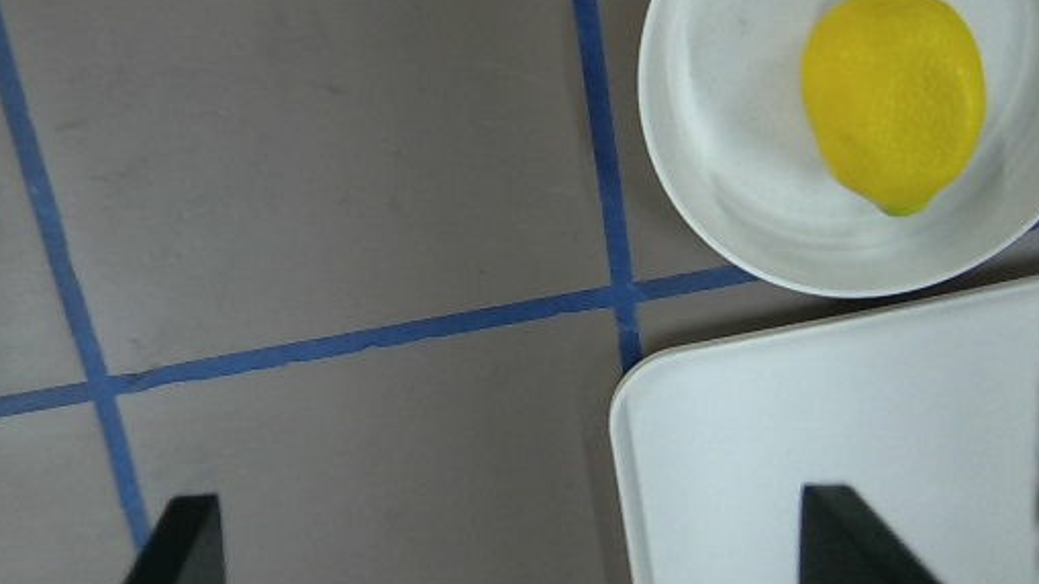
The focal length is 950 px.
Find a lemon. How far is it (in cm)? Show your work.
Pixel: (891, 58)
Opposite edges: (821, 19), (967, 165)
Size in the image = √((967 − 821)² + (165 − 19)²) = 206 px
Actual size ≈ 7.7 cm
Depth = focal length × actual size / size in the image = 950 × 7.7 / 206 = 35.5 cm
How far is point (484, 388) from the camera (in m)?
0.437
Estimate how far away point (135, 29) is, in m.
0.388
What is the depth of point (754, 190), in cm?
41.2
